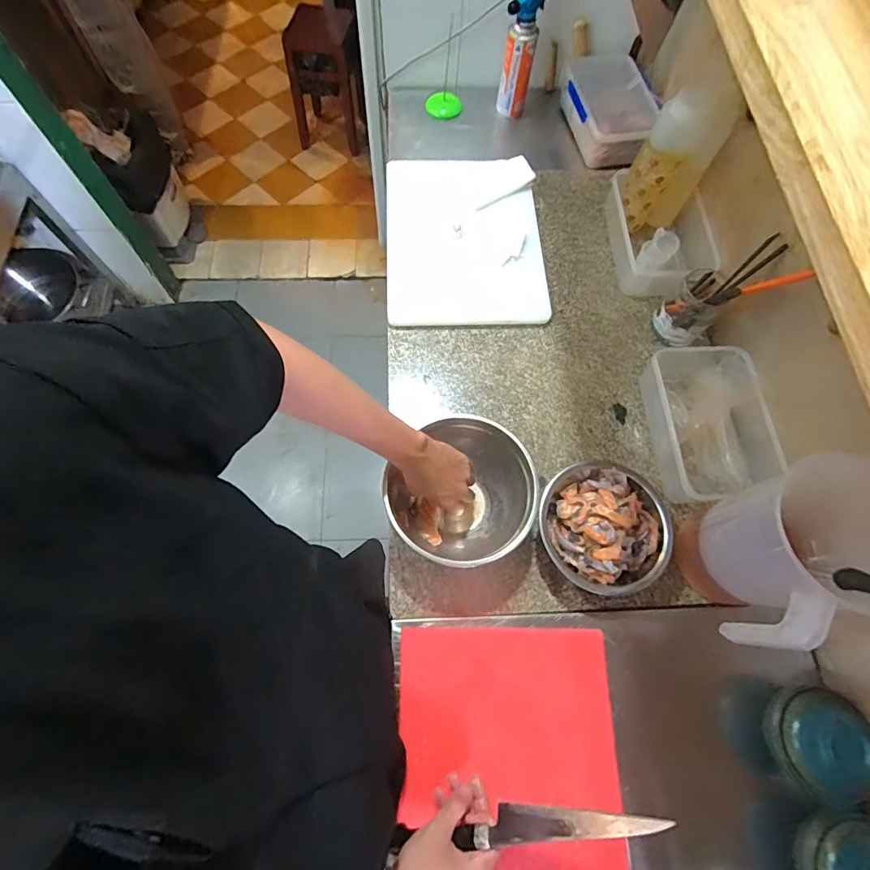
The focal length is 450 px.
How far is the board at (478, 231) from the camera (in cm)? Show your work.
Edge pixels: (472, 160), (472, 327)
Actual size ≈ 32.4 cm
Size in pixels = 327 − 160 = 167 px
Distance from the camera = focal length × actual size / size in pixels = 450 × 32.4 / 167 = 87.3 cm
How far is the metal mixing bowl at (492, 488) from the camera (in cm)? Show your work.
Edge pixels: (381, 492), (541, 492)
Actual size ≈ 23.7 cm
Size in pixels = 541 − 381 = 160 px
Distance from the camera = focal length × actual size / size in pixels = 450 × 23.7 / 160 = 66.7 cm
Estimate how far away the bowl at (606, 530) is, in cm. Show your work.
Edge pixels: (539, 530), (673, 530)
Actual size ≈ 19.9 cm
Size in pixels = 673 − 539 = 134 px
Distance from the camera = focal length × actual size / size in pixels = 450 × 19.9 / 134 = 66.8 cm
